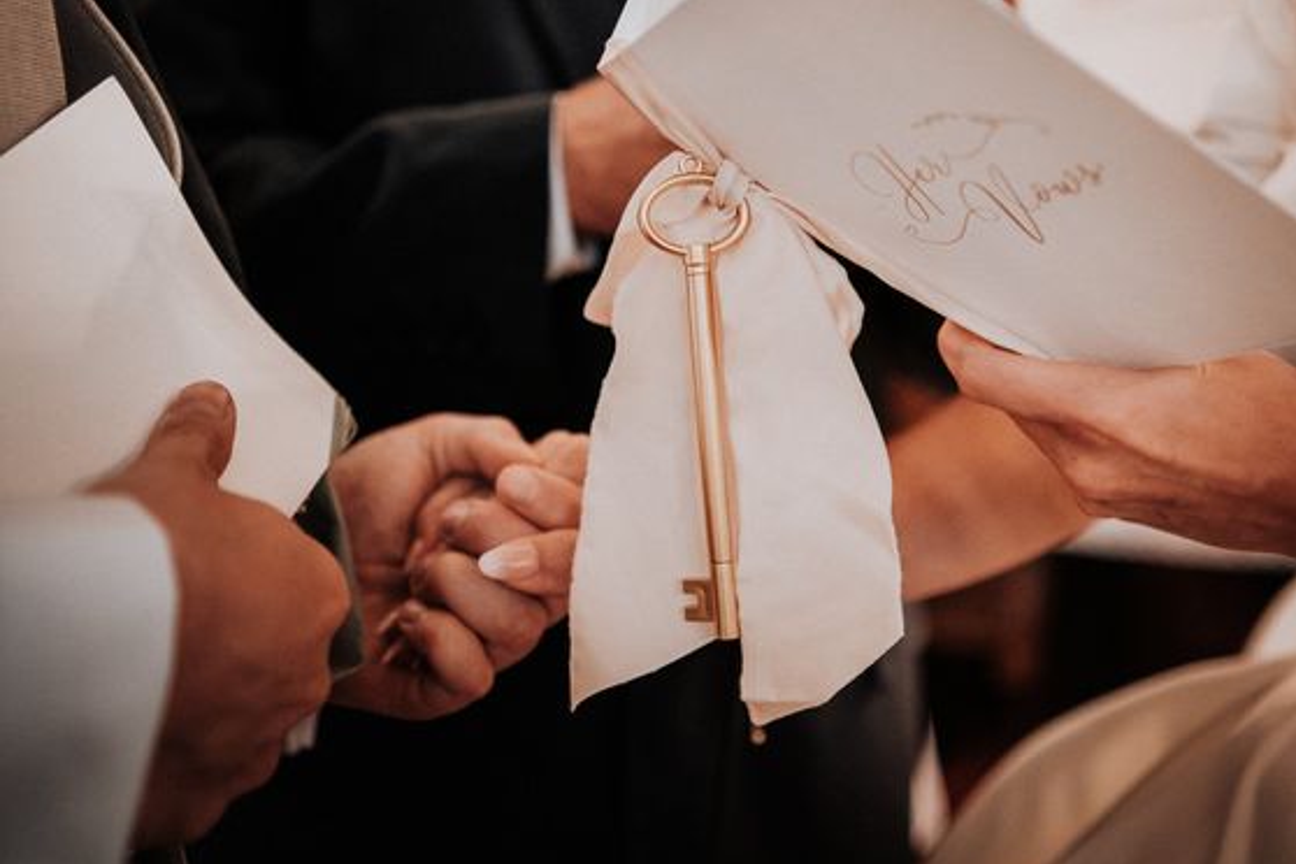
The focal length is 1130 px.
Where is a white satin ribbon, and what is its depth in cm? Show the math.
Pixel: (774, 463)
Edge pixels: (723, 166), (756, 723)
Apparent size = sqrt((756 - 723)**2 + (723 - 166)**2) = 558 px
Physical size ~ 13.3 cm
Distance from the camera = focal length * physical size / apparent size = 1130 * 13.3 / 558 = 26.9 cm
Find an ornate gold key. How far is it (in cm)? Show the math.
Pixel: (709, 409)
Edge pixels: (690, 173), (723, 637)
Apparent size = sqrt((723 - 690)**2 + (637 - 173)**2) = 465 px
Physical size ~ 10.9 cm
Distance from the camera = focal length * physical size / apparent size = 1130 * 10.9 / 465 = 26.5 cm
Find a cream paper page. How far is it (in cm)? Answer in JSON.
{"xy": [974, 156], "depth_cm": 22.2}
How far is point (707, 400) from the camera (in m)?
0.261
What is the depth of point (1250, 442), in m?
0.269
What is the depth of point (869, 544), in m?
0.266
